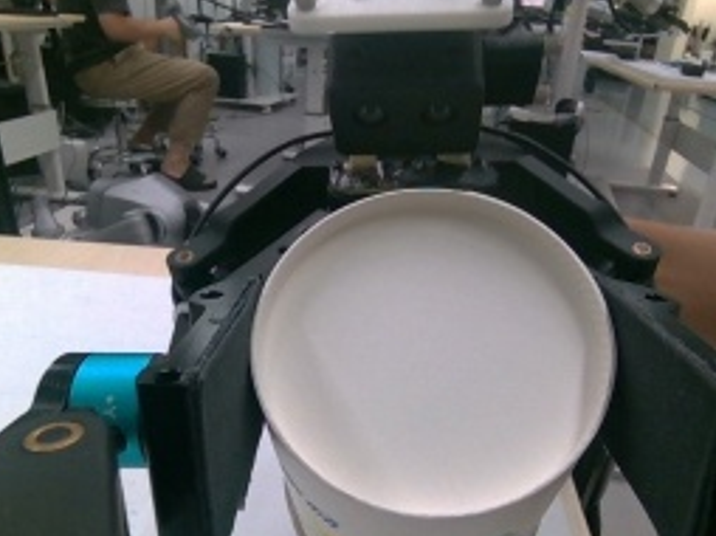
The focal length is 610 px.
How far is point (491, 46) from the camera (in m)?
0.17
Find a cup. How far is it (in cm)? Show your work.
Pixel: (432, 331)
Endpoints: (260, 304), (564, 477)
Apparent size = √((564 − 260)² + (477 − 304)²) = 350 px
Actual size ≈ 4.5 cm
Distance from the camera = focal length × actual size / apparent size = 610 × 4.5 / 350 = 7.8 cm
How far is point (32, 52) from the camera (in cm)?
239.6
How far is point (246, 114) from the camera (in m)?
4.04
